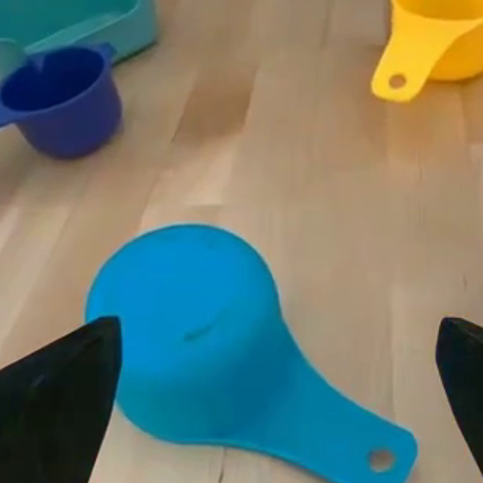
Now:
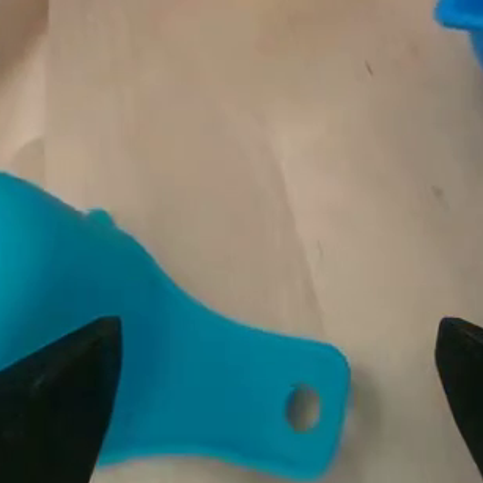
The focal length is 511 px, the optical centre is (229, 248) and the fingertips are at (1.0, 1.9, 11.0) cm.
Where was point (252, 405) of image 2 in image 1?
[343, 445]
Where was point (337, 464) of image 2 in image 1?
out of view
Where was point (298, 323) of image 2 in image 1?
[378, 405]
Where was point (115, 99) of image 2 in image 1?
[283, 207]
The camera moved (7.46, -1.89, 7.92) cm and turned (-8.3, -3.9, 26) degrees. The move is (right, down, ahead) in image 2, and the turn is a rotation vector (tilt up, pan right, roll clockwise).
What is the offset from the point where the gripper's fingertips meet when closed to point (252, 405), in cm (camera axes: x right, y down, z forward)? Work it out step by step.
Match in image 1: (343, 445)
Lens distortion: small
Corrected for the turn = (343, 445) rotated by (8.3, 3.9, -26) degrees = (432, 294)
Parallax in x = 432 - 252 = 180 px
Pixels from centre = 432 - 229 = 203 px
Depth = (focal length × move right - pixels from centre × move ahead) / parallax = (511 × 7.46 - 203 × 7.92) / 180 = (3812.06 - 1607.76) / 180 = 2204.3 / 180 = 12.2 cm
Right of the camera = (x - centre x) × depth / focal length = (252 - 229) × 12.2 / 511 = 0.5 cm
Down from the camera = (y - centre y) × depth / focal length = (405 - 248) × 12.2 / 511 = 3.7 cm
From the fingertips = (right, down, depth) - fingertips = (0.5, 3.7, 12.2) - (1.0, 1.9, 11.0) = (-0.5, 1.8, 1.2) cm
If I closed now, would that point be between the fingertips? no
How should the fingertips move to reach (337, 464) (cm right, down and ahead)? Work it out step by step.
Match in image 1: out of view, so can't triangulate
Depth by eye ≈ 11.4 cm
Right of the camera = (x - centre x) × depth / focal length = (337 - 229) × 11.4 / 511 = 2.4 cm
Down from the camera = (y - centre y) × depth / focal length = (464 - 248) × 11.4 / 511 = 4.8 cm
From the fingertips = (right, down, depth) - fingertips = (2.4, 4.8, 11.4) - (1.0, 1.9, 11.0) = (1.4, 2.9, 0.4) cm
If I closed now, would that point be between the fingertips? no
